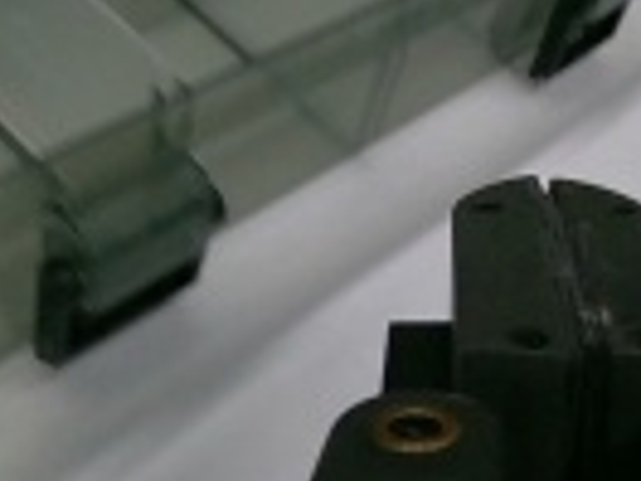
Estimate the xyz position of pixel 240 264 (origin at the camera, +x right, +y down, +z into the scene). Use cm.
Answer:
(-1.3, 0.4, 18.2)

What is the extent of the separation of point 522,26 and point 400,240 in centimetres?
5.5

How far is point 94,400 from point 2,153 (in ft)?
0.161

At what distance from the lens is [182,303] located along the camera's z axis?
0.175 metres

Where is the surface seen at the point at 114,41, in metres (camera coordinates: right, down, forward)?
(-0.027, -0.027, 0.149)

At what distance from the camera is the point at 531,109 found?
221 millimetres

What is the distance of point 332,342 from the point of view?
0.176 m

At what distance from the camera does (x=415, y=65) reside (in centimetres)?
19.0

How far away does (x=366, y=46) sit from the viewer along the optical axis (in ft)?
0.552

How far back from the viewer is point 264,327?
17.5 cm

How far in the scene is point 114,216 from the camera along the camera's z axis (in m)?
0.142

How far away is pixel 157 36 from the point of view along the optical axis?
211mm

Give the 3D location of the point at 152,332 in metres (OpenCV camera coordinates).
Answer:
(-0.025, 0.015, 0.170)

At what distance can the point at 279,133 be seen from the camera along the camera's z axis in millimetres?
170
